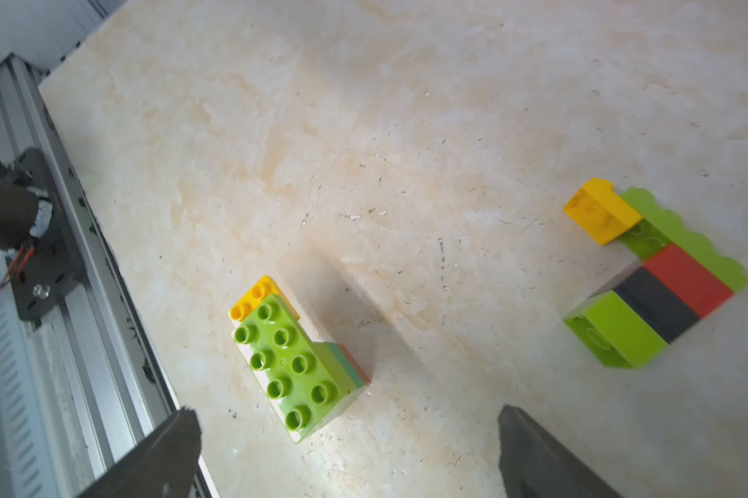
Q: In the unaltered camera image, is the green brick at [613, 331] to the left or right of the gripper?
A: Right
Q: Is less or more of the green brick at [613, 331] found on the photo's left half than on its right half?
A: Less
